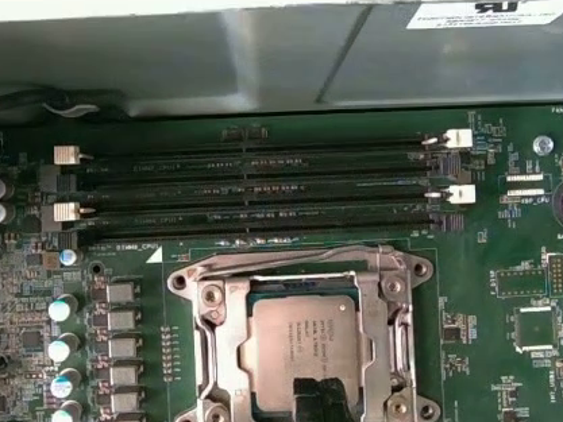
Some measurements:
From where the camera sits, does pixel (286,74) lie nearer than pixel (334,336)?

Yes

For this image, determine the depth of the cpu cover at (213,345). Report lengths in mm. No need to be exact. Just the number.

206

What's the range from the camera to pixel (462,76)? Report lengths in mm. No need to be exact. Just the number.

163

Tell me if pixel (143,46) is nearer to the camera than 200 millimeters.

Yes

